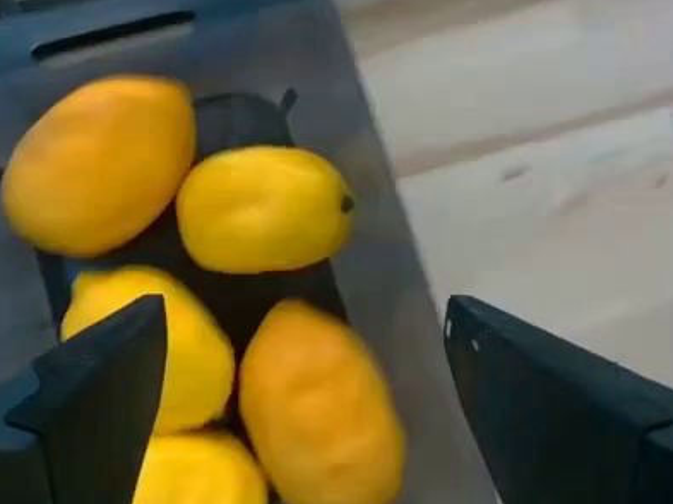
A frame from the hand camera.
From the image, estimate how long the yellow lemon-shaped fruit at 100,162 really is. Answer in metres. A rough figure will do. 0.08
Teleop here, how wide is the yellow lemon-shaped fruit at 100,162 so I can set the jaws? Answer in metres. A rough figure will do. 0.05
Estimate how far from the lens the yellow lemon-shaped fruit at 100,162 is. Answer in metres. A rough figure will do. 0.19
